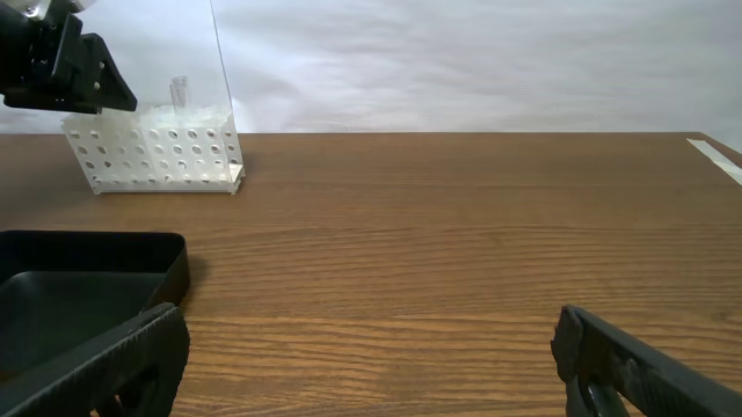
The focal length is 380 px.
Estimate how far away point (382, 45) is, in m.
0.546
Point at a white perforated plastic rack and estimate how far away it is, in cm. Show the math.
Position in the image: (164, 148)
Opposite edges: (70, 144), (238, 143)
Size in the image = sqrt((238 - 70)^2 + (144 - 143)^2) = 168 px
Real size: about 18.9 cm
Depth = focal length * real size / size in the image = 380 * 18.9 / 168 = 42.7 cm
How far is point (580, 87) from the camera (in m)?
0.586
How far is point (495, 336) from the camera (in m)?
0.296
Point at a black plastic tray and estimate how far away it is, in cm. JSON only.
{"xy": [84, 278], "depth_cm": 34.1}
